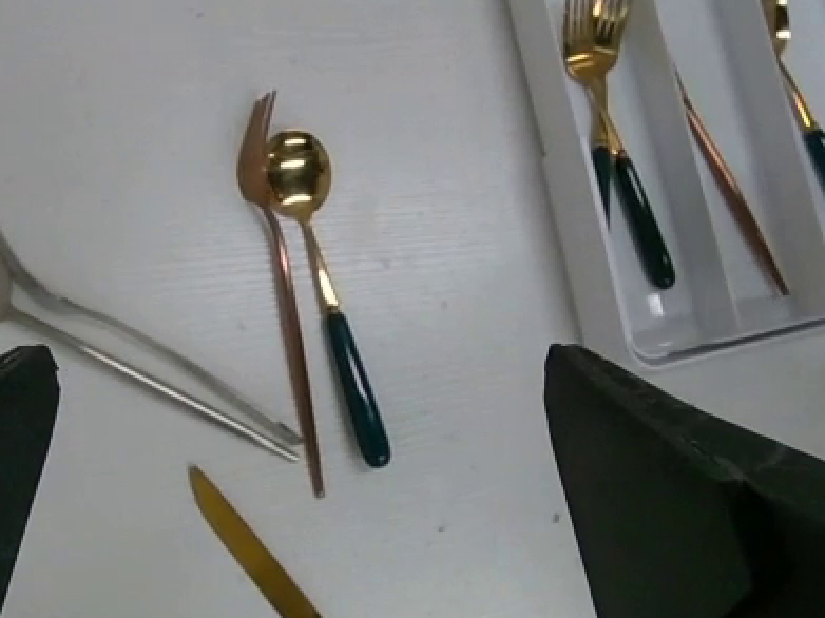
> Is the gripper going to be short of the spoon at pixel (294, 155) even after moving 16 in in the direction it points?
No.
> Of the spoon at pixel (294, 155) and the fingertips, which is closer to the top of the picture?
The spoon at pixel (294, 155).
